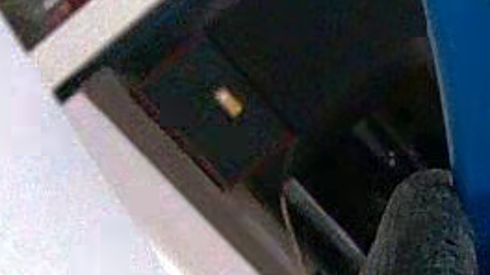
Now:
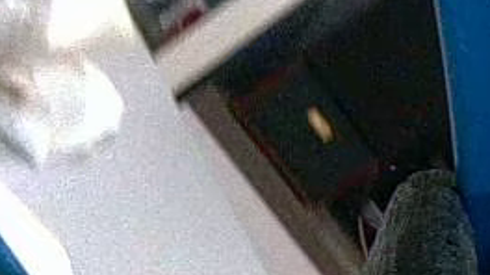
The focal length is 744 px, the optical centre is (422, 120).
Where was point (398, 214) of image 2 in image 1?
on the gripper
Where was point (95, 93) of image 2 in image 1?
out of view
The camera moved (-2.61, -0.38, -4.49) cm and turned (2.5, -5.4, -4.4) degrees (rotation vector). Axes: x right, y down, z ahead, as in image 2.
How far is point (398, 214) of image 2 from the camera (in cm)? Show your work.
Match in image 1: it moves with the camera, so can't triangulate
Depth: about 8.5 cm
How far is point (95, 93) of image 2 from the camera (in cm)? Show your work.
Match in image 1: out of view, so can't triangulate
Depth: about 52.8 cm
